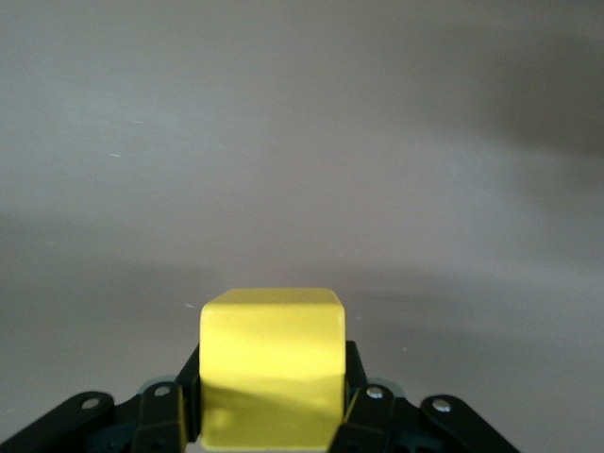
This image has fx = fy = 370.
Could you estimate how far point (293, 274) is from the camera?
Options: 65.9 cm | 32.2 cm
32.2 cm
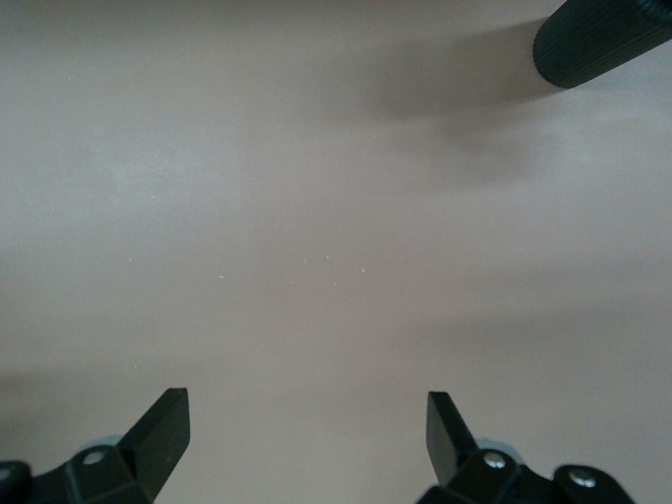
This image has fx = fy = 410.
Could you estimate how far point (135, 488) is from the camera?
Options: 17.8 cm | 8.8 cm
8.8 cm
